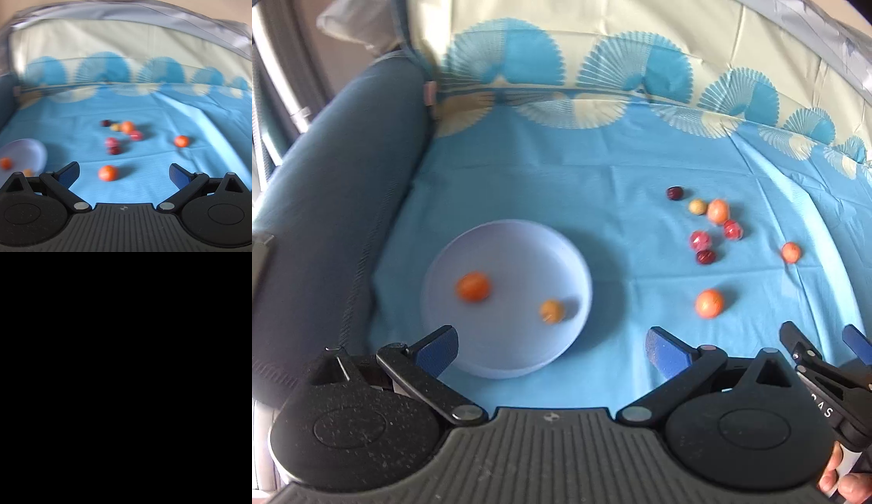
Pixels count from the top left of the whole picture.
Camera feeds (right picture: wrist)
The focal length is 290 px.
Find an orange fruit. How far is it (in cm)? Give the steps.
Location: (472, 287)
Edge pixels: (465, 275), (481, 301)
Apparent span = √((481 - 465)² + (301 - 275)²) = 31 px
Actual span ≈ 3.6 cm
Depth = focal length × actual span / apparent span = 290 × 3.6 / 31 = 33.7 cm
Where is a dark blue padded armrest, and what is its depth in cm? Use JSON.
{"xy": [329, 186], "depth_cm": 27.5}
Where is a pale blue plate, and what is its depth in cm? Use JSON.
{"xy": [523, 248], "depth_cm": 37.0}
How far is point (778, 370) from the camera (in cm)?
7.2
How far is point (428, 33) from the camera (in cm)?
41.9
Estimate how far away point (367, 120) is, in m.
0.346
